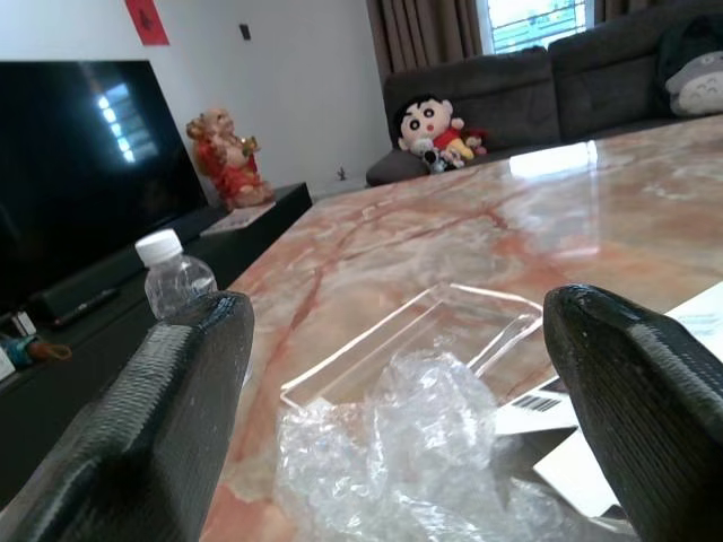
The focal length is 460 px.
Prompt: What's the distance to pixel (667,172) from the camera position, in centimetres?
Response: 55.4 cm

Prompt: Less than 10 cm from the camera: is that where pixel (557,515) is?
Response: No

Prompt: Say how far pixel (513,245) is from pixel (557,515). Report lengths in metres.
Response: 0.336 m

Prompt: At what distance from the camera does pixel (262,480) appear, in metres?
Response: 0.269 m

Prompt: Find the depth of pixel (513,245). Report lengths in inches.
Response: 18.6 in

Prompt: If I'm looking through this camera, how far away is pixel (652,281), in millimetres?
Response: 344 mm

